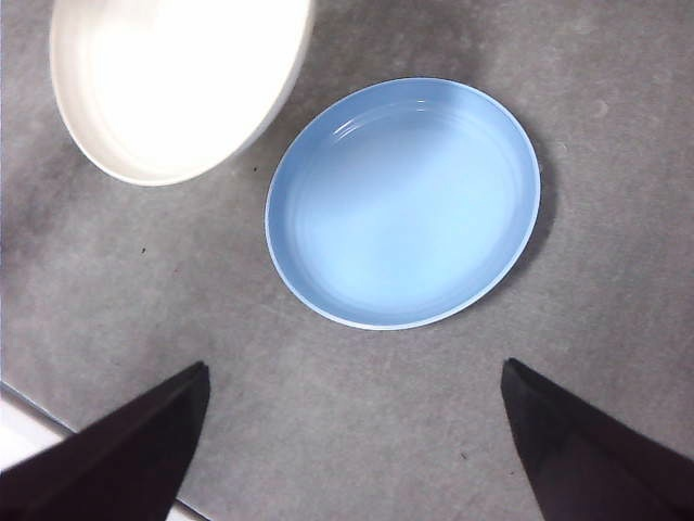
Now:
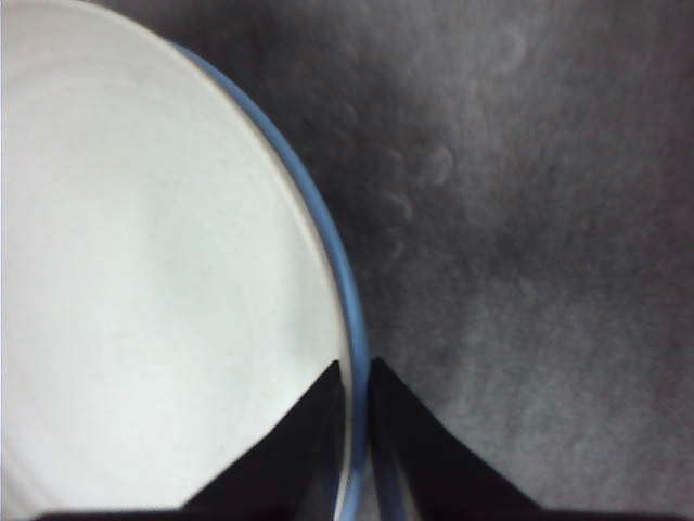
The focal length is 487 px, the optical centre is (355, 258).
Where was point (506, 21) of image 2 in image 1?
[601, 94]
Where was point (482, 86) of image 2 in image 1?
[585, 118]
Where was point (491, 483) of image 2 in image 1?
on the gripper
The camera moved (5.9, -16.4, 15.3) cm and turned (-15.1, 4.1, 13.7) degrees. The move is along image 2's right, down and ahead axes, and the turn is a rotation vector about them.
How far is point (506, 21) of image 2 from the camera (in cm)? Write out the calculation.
Same point in image 1: (601, 94)
Lens distortion: small
Without the rotation = (601, 94) rotated by (15.1, -4.1, -13.7) degrees = (526, -117)
Disparity in y = -117 - 21 = -138 px
Pixels from centre = -117 - 258 = -375 px
Depth = (focal length * move down - pixels from centre * move ahead) / disparity = (487 * (-16.4) - (-375) * 15.3) / (-138) = (-7986.8 - (-5737.5)) / (-138) = -2249.3 / (-138) = 16.3 cm
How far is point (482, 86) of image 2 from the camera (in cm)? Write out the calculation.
Same point in image 1: (585, 118)
Lens distortion: small
Without the rotation = (585, 118) rotated by (15.1, -4.1, -13.7) degrees = (512, -83)
Disparity in y = -83 - 86 = -169 px
Pixels from centre = -83 - 258 = -341 px
Depth = (focal length * move down - pixels from centre * move ahead) / disparity = (487 * (-16.4) - (-341) * 15.3) / (-169) = (-7986.8 - (-5217.3)) / (-169) = -2769.5 / (-169) = 16.4 cm
